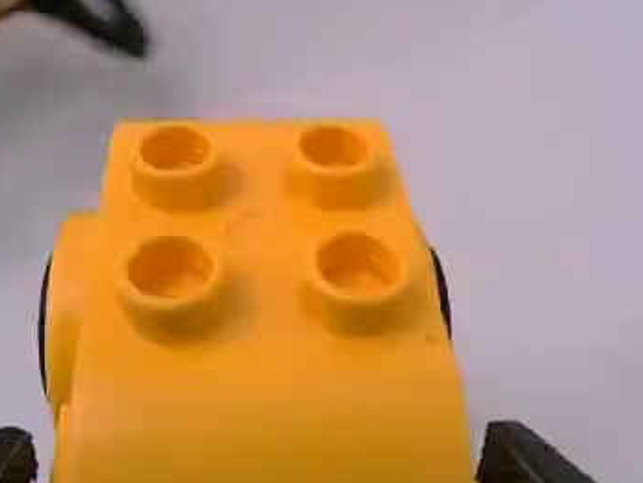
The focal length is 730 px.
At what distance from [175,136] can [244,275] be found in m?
0.022

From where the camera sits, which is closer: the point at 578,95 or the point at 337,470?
the point at 337,470

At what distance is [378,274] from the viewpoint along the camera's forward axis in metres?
0.074

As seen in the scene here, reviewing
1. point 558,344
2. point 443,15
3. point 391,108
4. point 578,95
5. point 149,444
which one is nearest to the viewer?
point 149,444

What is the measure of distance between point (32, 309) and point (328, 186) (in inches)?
8.16

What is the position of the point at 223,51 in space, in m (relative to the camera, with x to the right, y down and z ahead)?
(-0.047, -0.092, 0.345)

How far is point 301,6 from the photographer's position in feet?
1.167

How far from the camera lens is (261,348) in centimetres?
6.6

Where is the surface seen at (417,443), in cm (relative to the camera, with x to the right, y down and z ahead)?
(0.8, 1.7, 6.3)

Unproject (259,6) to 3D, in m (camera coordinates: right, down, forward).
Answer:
(-0.032, -0.121, 0.366)

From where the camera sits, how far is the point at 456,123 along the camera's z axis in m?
0.269

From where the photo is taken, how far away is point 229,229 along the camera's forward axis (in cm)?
7.5

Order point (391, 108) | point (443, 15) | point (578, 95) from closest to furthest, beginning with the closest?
point (578, 95)
point (391, 108)
point (443, 15)

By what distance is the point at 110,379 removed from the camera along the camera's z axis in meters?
0.062

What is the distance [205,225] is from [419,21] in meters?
0.271

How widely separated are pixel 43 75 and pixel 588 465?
1.053 ft

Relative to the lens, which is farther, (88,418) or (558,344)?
(558,344)

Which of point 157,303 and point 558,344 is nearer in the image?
point 157,303

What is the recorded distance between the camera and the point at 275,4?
0.364 m

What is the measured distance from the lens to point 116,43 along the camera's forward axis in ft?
0.965

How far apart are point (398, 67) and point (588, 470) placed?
0.589 feet

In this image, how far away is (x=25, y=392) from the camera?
230 mm

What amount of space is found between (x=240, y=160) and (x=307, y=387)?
0.030 m
